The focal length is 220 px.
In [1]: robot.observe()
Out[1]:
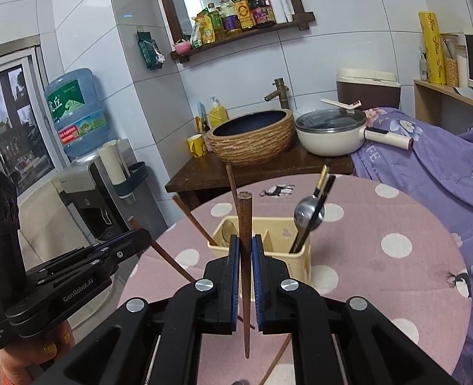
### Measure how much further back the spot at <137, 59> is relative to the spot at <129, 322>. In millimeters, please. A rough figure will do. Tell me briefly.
755 mm more distance.

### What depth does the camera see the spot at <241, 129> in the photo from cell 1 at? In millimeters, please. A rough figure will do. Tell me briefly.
Looks like 1084 mm.

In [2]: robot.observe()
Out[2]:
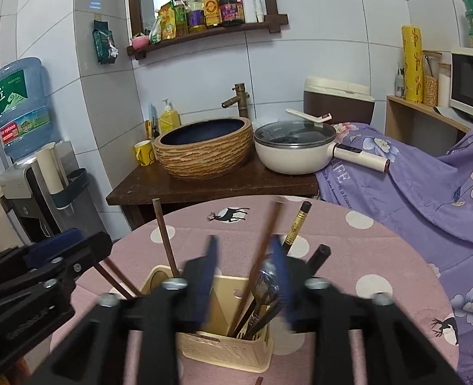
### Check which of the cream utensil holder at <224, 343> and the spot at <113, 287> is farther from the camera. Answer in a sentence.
The spot at <113, 287> lies farther out.

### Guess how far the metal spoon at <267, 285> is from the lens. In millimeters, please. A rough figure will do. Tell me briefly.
186 mm or so.

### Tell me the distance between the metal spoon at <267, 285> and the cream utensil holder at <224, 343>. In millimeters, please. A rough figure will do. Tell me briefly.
Around 72 mm.

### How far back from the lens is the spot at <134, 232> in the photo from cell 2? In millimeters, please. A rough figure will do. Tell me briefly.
Estimated at 567 mm.

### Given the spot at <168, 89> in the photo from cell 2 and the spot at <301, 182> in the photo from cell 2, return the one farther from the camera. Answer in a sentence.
The spot at <168, 89> in the photo from cell 2 is more distant.

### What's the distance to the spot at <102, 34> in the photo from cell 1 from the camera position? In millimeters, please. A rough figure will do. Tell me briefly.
Depth: 693 mm.

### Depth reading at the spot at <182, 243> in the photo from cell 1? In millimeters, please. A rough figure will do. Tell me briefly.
About 592 mm from the camera.

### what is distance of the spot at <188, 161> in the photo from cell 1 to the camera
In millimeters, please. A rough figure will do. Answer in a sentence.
Its depth is about 1179 mm.

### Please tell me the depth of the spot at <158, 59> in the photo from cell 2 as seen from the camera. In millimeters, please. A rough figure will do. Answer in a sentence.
The depth is 916 mm.

